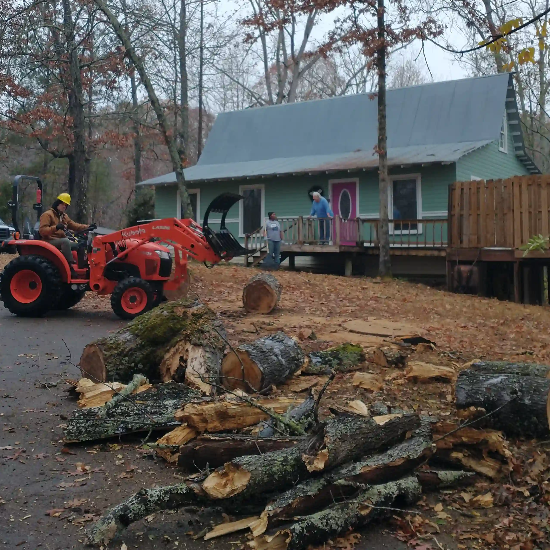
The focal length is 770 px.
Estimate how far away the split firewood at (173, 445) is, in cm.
586.7
